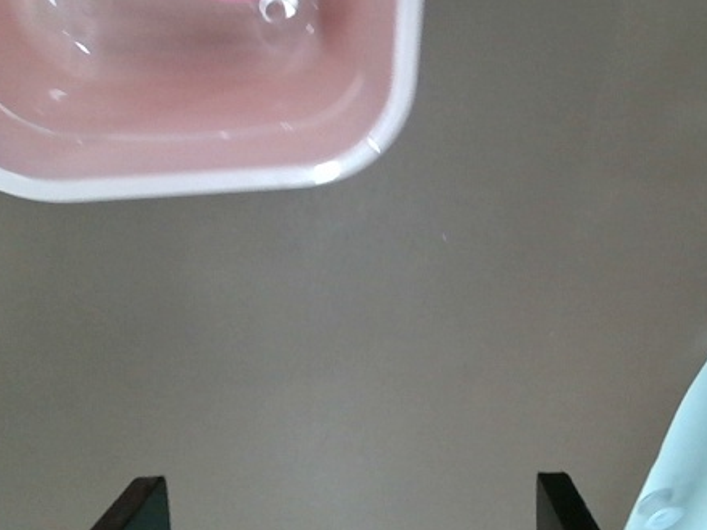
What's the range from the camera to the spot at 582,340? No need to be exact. about 26 inches
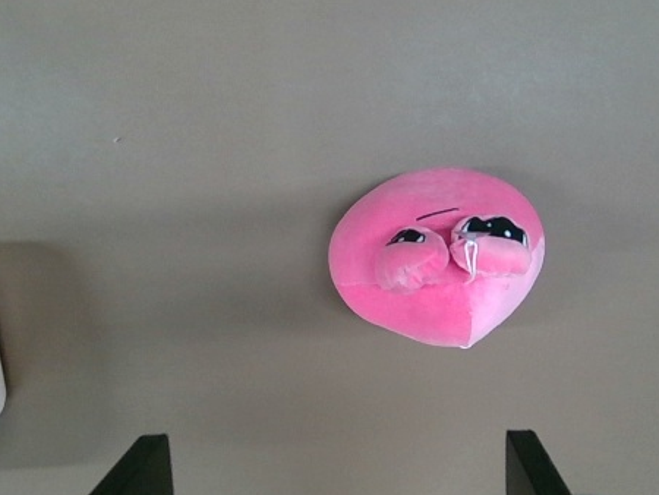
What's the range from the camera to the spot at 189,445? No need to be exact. about 25 inches
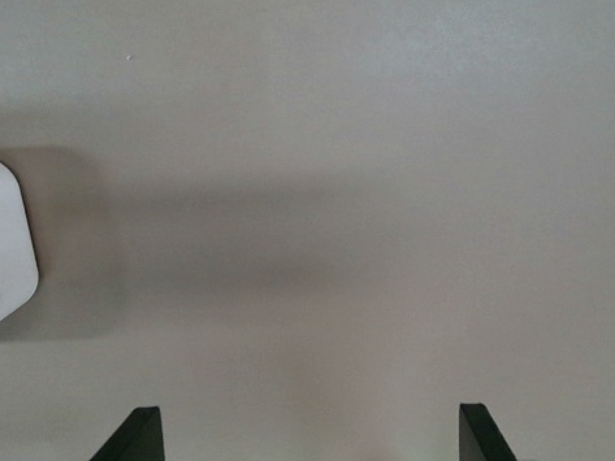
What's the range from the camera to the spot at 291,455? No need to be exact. about 28 inches
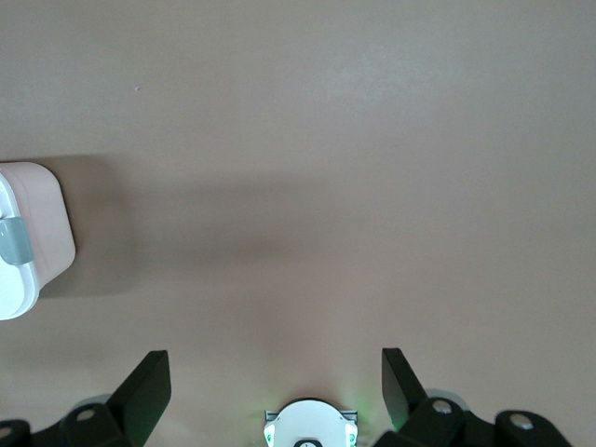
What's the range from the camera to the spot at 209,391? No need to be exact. about 28 inches
